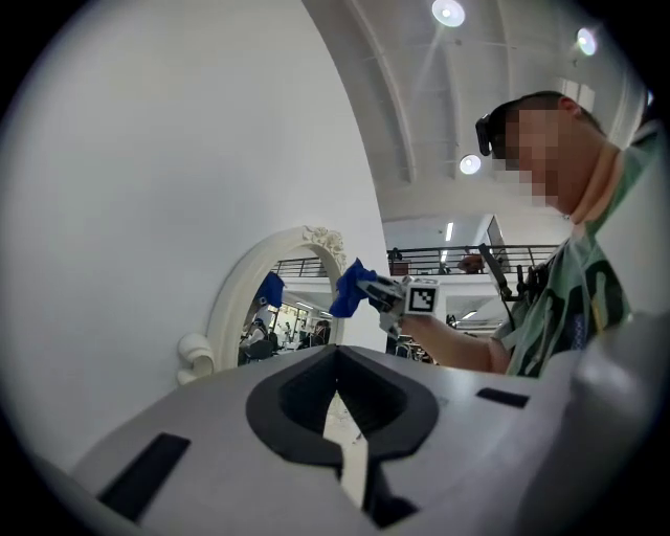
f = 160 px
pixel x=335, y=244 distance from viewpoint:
56 centimeters.
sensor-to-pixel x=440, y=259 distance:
349 centimeters.
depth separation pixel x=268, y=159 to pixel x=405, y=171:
346 centimeters.
